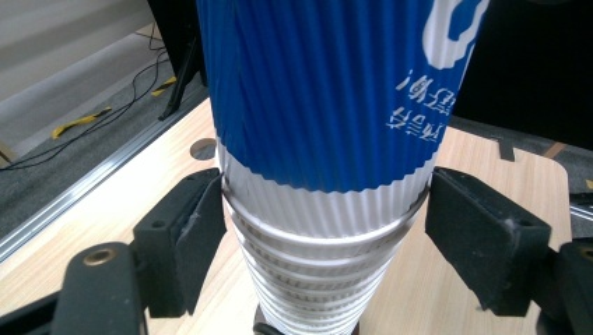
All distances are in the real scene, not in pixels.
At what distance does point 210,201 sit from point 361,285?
6.2 centimetres

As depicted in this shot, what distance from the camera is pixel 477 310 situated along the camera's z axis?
32.7cm

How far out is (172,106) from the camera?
155.0cm

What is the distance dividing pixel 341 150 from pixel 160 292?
50 mm

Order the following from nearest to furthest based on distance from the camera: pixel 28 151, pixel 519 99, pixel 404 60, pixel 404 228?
pixel 404 60
pixel 404 228
pixel 519 99
pixel 28 151

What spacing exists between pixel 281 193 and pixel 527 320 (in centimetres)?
38.6

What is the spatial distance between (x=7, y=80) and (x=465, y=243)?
1.747 metres

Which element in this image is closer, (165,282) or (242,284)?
(165,282)

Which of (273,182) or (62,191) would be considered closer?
(273,182)

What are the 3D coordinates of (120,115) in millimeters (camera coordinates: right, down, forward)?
(-888, -267, 1523)

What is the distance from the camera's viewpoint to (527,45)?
74.7 cm

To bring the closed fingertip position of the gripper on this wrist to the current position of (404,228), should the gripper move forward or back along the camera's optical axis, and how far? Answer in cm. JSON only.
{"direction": "back", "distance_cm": 2.0}

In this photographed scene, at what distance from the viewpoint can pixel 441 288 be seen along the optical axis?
1.124 ft

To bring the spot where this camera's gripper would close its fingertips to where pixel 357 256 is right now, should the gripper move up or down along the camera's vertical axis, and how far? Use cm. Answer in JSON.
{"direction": "down", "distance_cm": 1.9}

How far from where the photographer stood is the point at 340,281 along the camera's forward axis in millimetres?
99

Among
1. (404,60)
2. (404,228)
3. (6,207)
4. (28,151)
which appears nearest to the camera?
(404,60)

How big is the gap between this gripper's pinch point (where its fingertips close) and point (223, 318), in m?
0.272

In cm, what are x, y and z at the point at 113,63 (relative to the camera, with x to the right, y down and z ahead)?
(-109.5, -62.6, 180.3)

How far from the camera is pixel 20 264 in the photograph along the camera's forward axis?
355 millimetres

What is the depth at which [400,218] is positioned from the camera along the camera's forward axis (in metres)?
0.089

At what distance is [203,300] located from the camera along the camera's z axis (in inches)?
13.10

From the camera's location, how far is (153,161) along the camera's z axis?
46.3 cm

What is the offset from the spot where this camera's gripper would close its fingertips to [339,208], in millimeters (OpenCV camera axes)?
(1, 3, -39)

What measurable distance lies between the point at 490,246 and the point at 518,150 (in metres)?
0.518

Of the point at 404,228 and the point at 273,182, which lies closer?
the point at 273,182

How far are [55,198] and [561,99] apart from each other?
173.0 cm

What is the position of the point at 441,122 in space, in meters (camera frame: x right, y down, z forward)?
(0.033, -0.010, 0.068)
